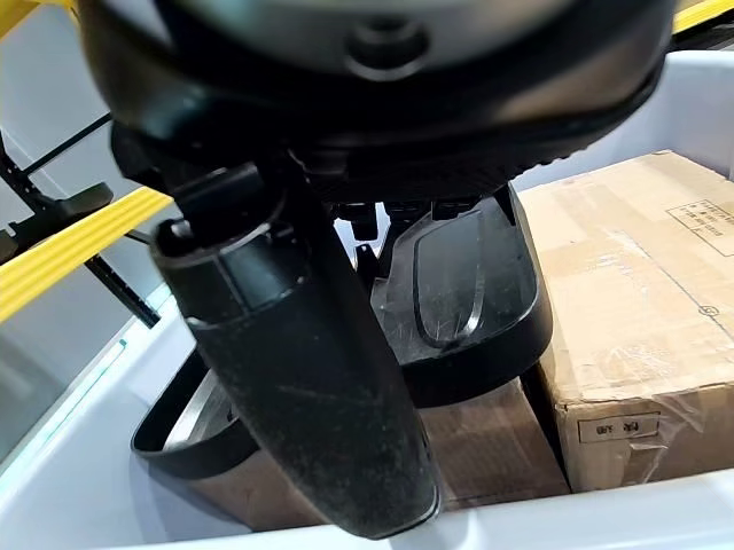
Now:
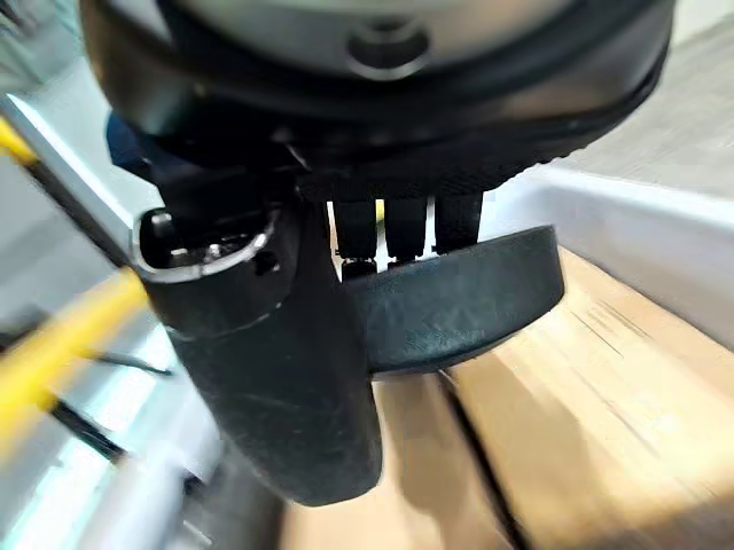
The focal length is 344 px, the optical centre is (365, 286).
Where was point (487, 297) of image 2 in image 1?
moved
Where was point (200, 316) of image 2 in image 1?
on the gripper
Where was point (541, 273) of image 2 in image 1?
moved
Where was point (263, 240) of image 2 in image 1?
moved
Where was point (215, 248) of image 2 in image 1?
moved
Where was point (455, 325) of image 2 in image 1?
moved
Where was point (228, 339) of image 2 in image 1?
on the gripper
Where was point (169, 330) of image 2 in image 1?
on the gripper
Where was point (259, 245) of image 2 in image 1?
moved
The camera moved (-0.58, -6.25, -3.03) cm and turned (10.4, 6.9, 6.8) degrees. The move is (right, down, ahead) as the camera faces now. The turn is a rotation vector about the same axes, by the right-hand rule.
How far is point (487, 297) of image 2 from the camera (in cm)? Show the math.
Match in image 1: it moved, so can't triangulate
Depth ≈ 8.8 cm
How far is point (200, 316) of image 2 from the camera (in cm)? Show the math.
Match in image 1: it moves with the camera, so can't triangulate
Depth ≈ 6.3 cm
